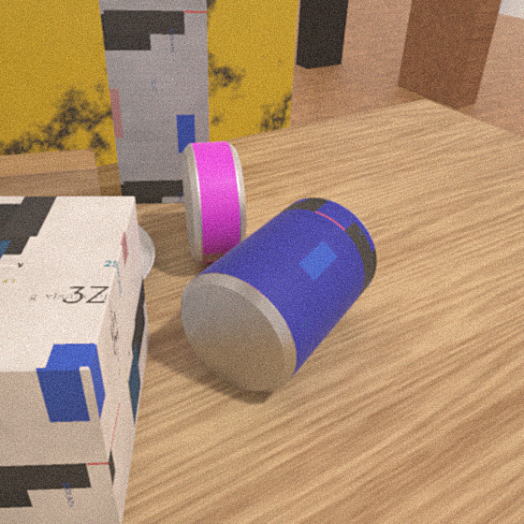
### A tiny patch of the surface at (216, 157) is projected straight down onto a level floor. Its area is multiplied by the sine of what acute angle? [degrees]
73°

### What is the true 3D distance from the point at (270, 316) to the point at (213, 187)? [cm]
12 cm

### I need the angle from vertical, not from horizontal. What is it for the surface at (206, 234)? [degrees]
1°

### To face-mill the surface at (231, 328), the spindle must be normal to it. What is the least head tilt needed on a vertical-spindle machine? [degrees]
90°

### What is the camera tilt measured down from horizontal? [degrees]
34°

